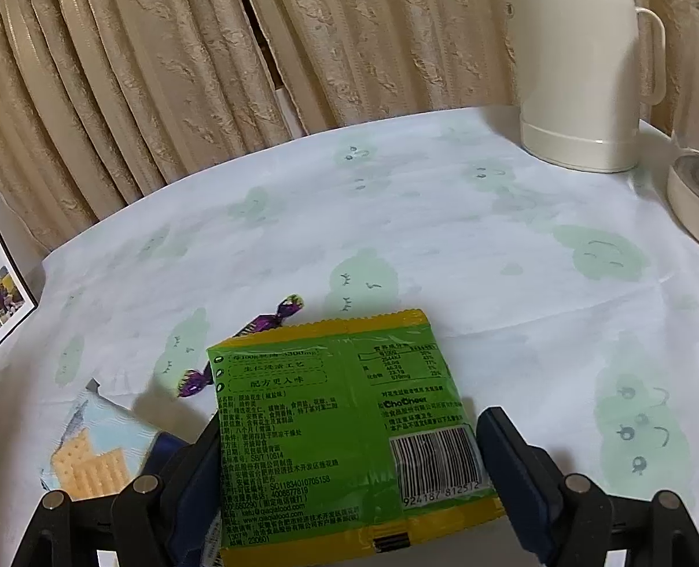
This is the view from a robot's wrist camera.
* **estimated depth of the green bag at (x=334, y=433):** 0.099 m
* **relative depth the spot at pixel (x=617, y=197) wrt the spot at pixel (x=235, y=343):** 0.084 m
* **the spot at pixel (x=112, y=493) range from camera:** 0.097 m
* **the spot at pixel (x=245, y=182) vs the spot at pixel (x=506, y=279) closest:** the spot at pixel (x=506, y=279)
* **spatial distance the green bag at (x=334, y=433) to the spot at pixel (x=617, y=197):** 0.260 m
